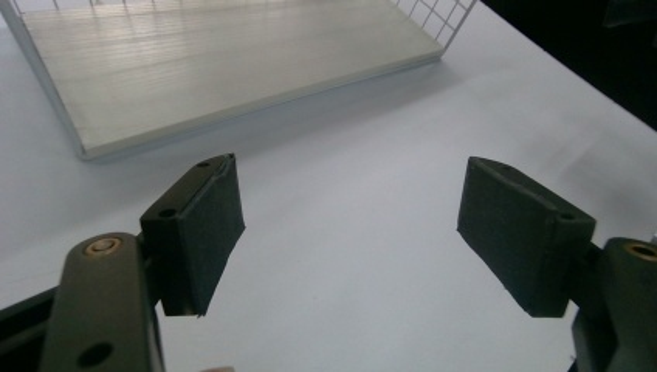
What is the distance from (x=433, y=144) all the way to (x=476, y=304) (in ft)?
0.50

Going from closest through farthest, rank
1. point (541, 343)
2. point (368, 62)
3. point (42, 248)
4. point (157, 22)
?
point (42, 248)
point (541, 343)
point (157, 22)
point (368, 62)

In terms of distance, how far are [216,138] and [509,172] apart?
8.70 inches

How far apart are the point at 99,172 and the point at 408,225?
22.3 centimetres

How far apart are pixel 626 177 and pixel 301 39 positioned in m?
0.41

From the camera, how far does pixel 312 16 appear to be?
373 mm

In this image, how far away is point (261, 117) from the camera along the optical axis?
287 mm

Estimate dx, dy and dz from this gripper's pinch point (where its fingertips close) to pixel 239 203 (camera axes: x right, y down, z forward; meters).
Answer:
(-0.034, 0.010, 0.004)

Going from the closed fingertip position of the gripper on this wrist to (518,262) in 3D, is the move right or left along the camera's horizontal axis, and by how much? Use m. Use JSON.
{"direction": "right", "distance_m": 0.043}

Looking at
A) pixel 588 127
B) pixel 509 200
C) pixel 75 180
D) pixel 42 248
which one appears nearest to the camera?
pixel 509 200

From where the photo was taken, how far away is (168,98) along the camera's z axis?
25.5 centimetres

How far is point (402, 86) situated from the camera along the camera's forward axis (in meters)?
0.37

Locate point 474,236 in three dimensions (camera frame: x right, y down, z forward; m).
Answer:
(0.044, 0.015, 0.101)

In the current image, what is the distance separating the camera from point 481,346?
22.6 centimetres

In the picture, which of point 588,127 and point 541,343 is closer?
point 541,343

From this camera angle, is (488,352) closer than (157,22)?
Yes

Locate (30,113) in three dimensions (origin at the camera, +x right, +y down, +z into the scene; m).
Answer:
(-0.208, -0.050, 0.233)

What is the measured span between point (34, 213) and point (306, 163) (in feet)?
0.58

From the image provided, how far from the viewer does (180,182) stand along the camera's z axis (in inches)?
3.46

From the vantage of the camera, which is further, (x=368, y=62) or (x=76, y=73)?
(x=368, y=62)

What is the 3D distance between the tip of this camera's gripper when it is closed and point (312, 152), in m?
0.18

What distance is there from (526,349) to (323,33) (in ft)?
1.11

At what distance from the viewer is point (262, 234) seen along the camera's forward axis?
228mm

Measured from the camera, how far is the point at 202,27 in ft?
1.03

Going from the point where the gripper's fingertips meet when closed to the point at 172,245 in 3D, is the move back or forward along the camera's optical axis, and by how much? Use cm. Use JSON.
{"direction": "back", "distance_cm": 3.5}

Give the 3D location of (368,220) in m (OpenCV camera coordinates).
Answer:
(0.030, 0.026, 0.258)

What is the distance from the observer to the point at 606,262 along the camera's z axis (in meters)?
0.07
